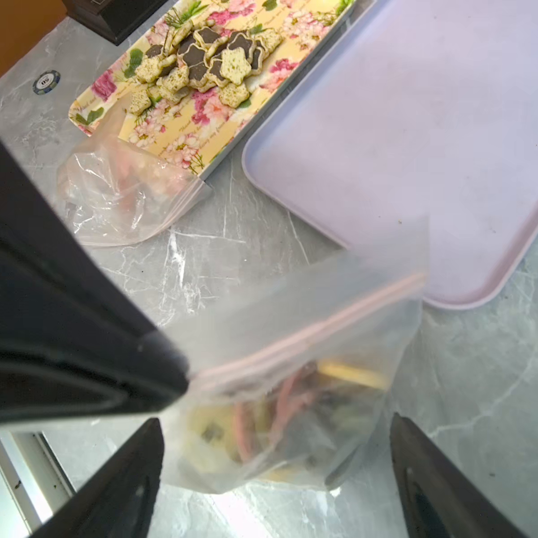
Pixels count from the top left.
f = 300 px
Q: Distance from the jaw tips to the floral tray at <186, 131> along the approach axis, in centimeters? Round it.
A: Still 27 centimeters.
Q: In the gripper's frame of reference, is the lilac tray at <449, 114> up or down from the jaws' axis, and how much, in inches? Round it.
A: The up/down move of the end effector in its own frame that lines it up with the lilac tray at <449, 114> is 3 inches up.
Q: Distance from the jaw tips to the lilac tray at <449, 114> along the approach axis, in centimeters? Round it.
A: Still 21 centimeters.
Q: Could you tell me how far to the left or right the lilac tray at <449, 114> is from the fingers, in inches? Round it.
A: 6 inches to the right, more or less.
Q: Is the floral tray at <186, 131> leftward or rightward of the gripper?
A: Confirmed: left.
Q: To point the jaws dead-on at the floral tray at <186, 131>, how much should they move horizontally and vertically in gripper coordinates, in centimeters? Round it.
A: It's 10 centimeters to the left and 6 centimeters up in the gripper's frame.
